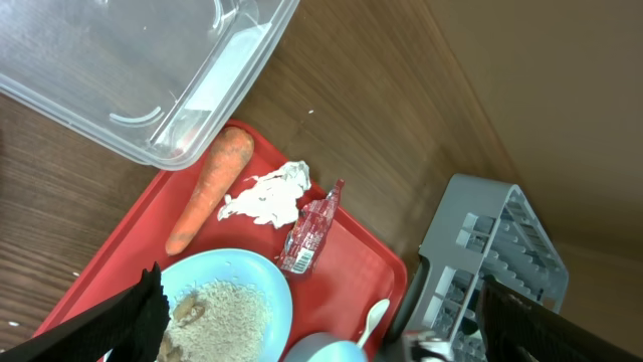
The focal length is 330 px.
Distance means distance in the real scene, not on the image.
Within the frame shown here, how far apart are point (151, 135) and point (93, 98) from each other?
4.9cm

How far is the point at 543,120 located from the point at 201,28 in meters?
0.576

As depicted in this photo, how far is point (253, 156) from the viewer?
13.52 inches

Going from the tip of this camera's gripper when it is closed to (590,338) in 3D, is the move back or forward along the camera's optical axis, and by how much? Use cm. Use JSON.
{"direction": "back", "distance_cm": 3.3}

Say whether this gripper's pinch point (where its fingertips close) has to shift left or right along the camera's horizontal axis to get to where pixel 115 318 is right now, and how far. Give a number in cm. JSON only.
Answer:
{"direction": "left", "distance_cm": 4.6}

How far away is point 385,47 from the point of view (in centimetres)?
44.7

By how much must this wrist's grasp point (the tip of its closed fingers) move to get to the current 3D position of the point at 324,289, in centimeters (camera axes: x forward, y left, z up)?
(33.7, -0.4, -10.9)

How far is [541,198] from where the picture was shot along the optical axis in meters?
0.812

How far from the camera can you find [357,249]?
461 millimetres

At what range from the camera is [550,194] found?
778 mm

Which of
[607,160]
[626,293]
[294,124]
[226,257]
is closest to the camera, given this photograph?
[226,257]

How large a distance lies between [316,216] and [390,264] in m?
0.197

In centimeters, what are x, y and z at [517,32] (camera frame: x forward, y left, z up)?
(45.0, -27.3, 20.8)

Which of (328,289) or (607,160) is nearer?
(328,289)

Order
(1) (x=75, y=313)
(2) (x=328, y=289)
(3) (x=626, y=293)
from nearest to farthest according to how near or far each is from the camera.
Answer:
1. (1) (x=75, y=313)
2. (2) (x=328, y=289)
3. (3) (x=626, y=293)

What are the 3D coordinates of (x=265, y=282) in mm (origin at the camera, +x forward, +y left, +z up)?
(363, 63, -112)

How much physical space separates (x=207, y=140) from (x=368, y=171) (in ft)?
0.931

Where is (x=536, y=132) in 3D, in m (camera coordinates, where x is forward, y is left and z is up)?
(0.612, -0.405, 0.094)

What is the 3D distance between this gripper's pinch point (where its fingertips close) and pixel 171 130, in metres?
0.241

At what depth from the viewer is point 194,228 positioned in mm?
300

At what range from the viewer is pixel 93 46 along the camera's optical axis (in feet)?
0.827

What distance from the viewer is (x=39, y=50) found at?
0.234 meters

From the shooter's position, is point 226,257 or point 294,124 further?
point 294,124

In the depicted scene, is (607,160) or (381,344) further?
(607,160)

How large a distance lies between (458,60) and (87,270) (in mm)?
580

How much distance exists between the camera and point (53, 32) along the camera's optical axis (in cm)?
23.7

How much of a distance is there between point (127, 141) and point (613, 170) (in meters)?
0.780
